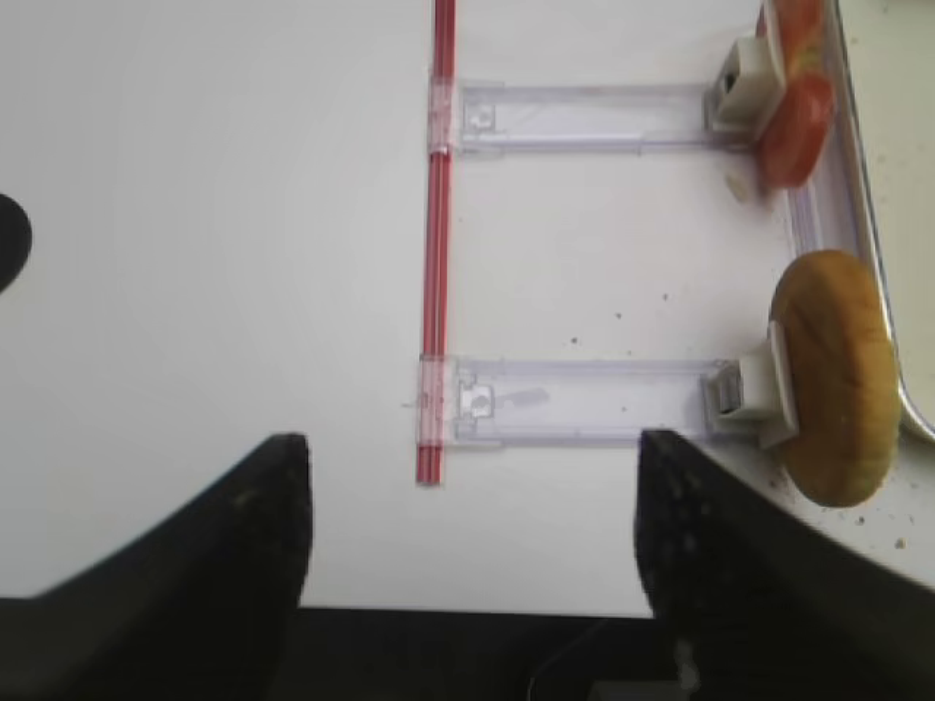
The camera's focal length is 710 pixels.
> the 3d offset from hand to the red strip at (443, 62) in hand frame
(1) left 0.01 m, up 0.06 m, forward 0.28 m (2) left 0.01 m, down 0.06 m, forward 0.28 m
1
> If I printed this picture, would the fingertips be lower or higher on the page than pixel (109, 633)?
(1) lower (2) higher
2
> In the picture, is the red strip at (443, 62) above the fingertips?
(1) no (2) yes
2
